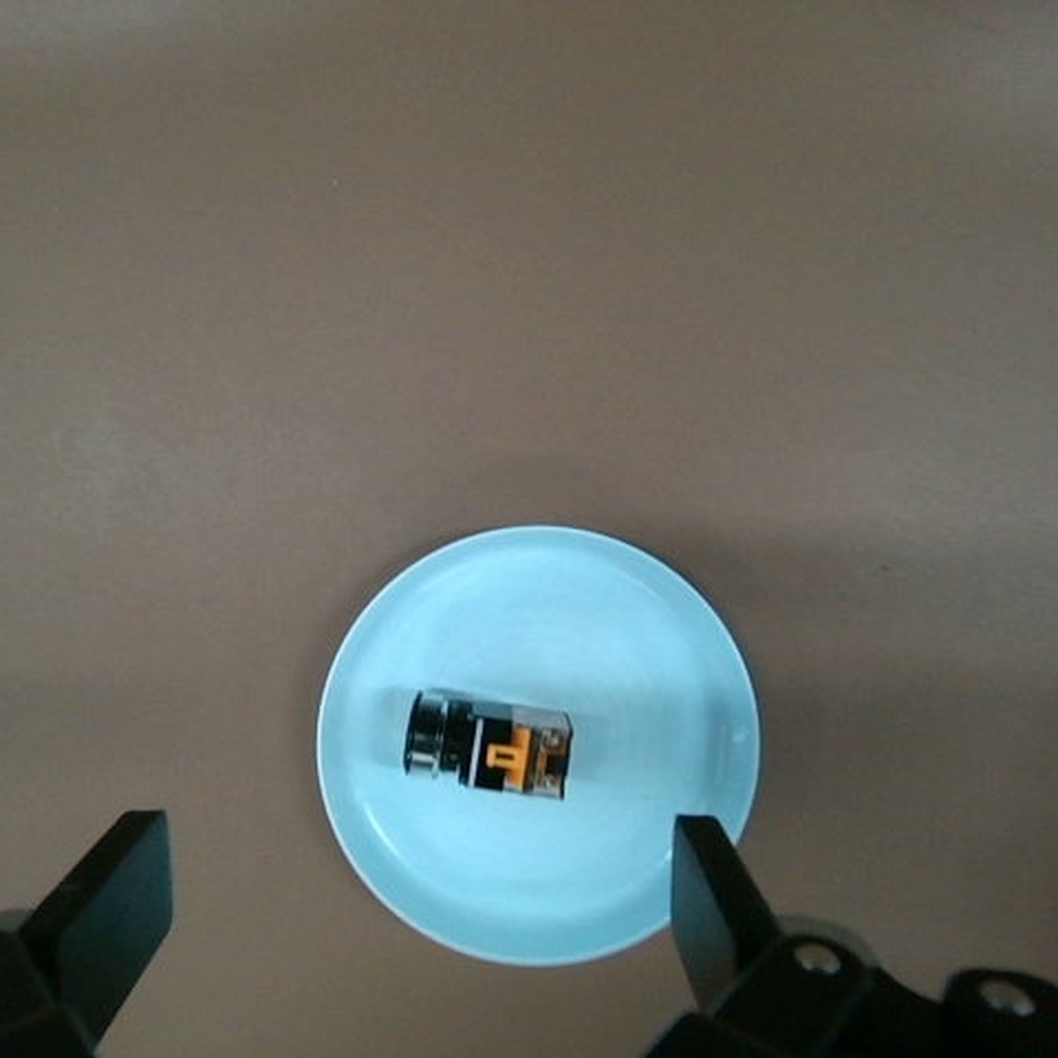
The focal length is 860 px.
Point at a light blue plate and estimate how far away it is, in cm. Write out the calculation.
Position in the image: (534, 616)
Opposite edges: (394, 912), (675, 573)
Span in the image = √((675 - 394)² + (912 - 573)²) = 440 px
Physical span ≈ 18.7 cm
Depth = focal length × physical span / span in the image = 860 × 18.7 / 440 = 36.5 cm
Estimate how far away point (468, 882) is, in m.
0.374
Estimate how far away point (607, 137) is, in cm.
37.3
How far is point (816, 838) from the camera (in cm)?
37.9
